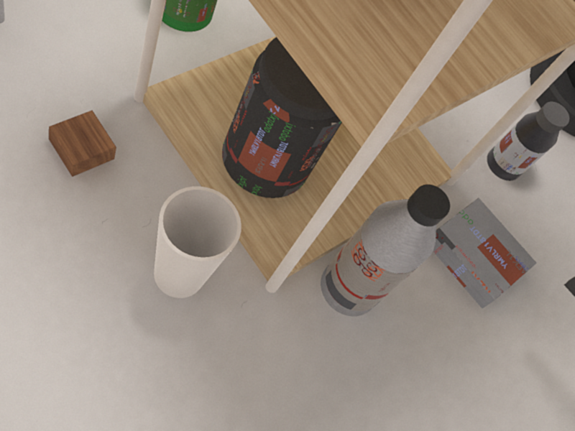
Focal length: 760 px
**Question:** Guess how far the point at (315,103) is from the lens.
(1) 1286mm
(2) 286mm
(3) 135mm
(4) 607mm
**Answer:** (4)

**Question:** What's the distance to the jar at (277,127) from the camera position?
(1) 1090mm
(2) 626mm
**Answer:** (2)

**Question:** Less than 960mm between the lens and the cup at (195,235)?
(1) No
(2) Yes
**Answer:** (2)

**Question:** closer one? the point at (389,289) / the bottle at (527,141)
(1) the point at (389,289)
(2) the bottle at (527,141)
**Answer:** (1)

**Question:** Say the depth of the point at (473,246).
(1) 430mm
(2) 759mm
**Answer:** (2)

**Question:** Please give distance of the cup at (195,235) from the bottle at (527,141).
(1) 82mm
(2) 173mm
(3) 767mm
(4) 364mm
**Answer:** (4)

